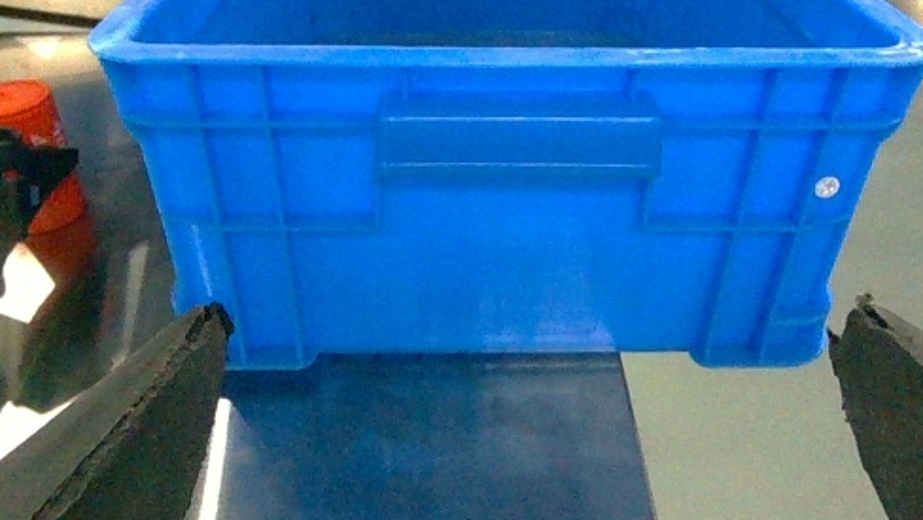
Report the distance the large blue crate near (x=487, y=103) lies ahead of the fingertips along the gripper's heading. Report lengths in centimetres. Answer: Approx. 18 centimetres.
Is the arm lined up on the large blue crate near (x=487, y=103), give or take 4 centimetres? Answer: No.
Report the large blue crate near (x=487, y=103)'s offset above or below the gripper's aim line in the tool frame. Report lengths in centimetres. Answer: Down by 6 centimetres.
